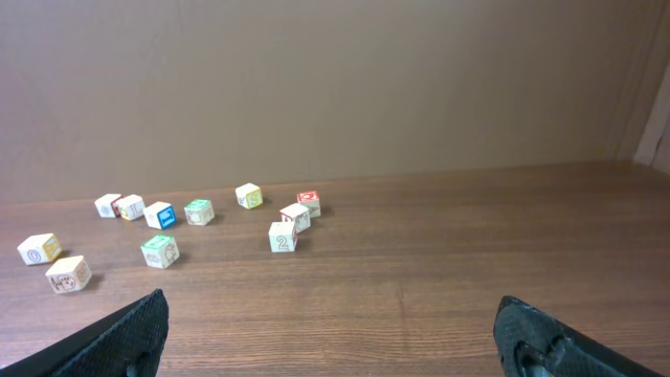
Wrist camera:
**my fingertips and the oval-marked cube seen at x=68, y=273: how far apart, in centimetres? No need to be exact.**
43

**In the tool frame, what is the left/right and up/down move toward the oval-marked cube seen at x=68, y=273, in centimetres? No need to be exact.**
left: 31; down: 18

